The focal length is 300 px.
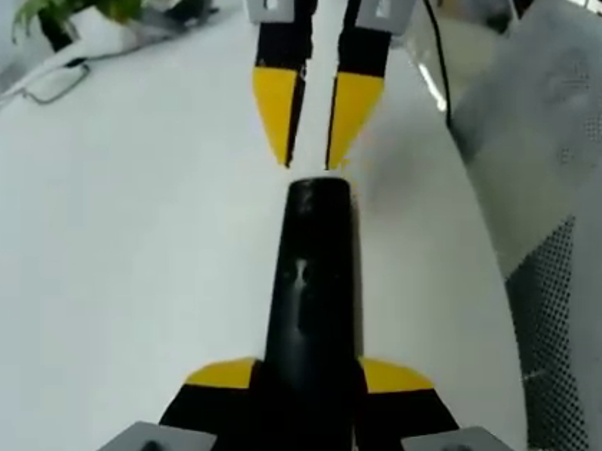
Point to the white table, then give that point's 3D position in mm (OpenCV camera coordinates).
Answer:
(66, 267), at (-167, 32, 168)

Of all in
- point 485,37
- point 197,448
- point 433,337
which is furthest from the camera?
point 485,37

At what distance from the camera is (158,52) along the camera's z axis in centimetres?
43.8

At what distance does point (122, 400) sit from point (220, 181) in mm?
157

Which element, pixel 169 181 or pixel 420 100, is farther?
pixel 420 100

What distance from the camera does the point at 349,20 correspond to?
11.6 cm

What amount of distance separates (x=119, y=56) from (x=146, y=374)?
0.62 m

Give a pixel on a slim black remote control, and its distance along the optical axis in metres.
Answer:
[304,309], 0.124 metres

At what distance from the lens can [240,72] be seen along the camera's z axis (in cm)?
33.2

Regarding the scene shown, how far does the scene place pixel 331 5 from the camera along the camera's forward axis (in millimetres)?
593

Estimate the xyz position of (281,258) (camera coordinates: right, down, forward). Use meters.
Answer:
(-0.009, 0.016, 0.147)

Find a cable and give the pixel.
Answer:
(66,93)

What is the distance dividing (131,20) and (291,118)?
557mm

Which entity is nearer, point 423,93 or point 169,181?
point 169,181

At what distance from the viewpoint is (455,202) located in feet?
0.61

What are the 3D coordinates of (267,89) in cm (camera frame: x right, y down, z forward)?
(-1.6, -6.3, 13.1)

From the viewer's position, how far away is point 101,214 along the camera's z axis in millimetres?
197

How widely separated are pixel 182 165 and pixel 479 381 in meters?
0.24

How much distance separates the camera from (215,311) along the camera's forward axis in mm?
150

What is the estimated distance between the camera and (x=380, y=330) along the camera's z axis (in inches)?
5.49
